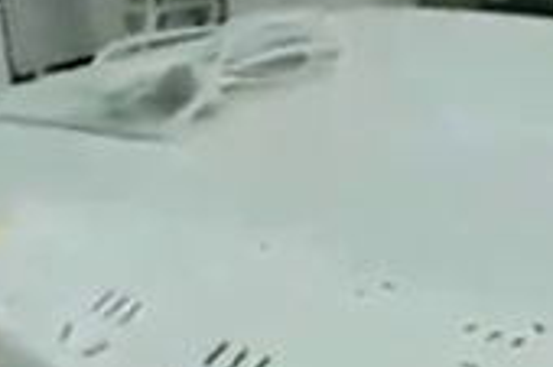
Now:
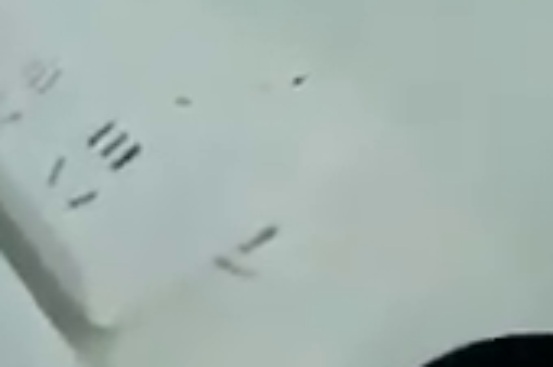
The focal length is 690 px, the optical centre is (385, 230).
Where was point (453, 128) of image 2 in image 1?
out of view
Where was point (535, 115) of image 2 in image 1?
out of view
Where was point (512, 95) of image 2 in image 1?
out of view
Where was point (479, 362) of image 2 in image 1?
out of view
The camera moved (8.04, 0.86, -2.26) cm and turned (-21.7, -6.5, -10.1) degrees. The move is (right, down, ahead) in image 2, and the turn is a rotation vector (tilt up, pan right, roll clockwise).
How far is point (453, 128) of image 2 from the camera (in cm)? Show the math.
In image 1: out of view, so can't triangulate
Depth by eye ≈ 21.9 cm
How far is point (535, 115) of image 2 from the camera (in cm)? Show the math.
In image 1: out of view, so can't triangulate
Depth by eye ≈ 22.7 cm
